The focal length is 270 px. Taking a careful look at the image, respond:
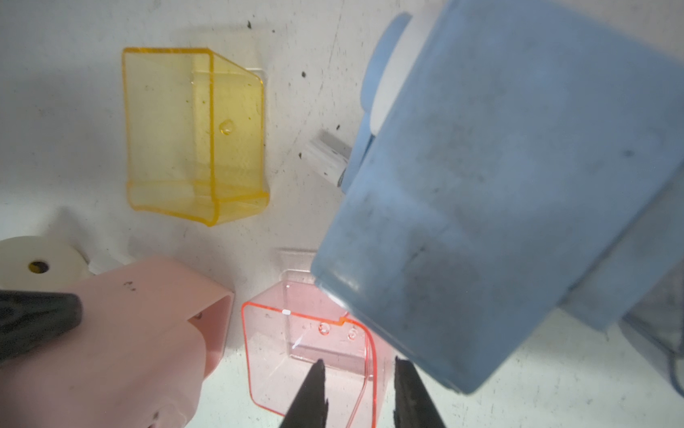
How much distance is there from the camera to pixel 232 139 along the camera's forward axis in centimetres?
12.3

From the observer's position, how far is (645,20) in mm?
83

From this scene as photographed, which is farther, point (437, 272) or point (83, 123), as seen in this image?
point (83, 123)

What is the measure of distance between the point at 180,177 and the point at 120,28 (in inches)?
2.89

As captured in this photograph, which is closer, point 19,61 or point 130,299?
point 130,299

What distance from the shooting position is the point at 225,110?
122 millimetres

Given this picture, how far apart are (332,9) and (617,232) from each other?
0.110 metres

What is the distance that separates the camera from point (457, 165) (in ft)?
0.202

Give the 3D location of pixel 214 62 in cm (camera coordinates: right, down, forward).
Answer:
(-5.4, -6.0, 11.5)

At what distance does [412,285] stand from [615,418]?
118 millimetres

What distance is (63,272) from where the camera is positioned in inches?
6.40

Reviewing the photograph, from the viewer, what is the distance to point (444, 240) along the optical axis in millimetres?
63

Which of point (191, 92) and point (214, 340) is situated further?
point (214, 340)

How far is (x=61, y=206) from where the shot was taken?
17.6cm

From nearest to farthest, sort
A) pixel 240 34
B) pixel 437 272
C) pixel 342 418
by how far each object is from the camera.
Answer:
pixel 437 272 → pixel 240 34 → pixel 342 418

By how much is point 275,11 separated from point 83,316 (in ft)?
0.468

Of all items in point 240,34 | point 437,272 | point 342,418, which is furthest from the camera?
point 342,418

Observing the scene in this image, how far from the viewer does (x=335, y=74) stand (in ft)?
0.364

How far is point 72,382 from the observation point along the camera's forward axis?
9.1 cm

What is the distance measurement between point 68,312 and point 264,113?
0.108 m

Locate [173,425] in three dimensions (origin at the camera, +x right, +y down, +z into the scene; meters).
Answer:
(-0.072, 0.084, 0.114)

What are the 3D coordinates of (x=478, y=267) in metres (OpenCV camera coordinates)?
(0.031, 0.011, 0.062)

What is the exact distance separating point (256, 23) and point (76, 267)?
178 mm
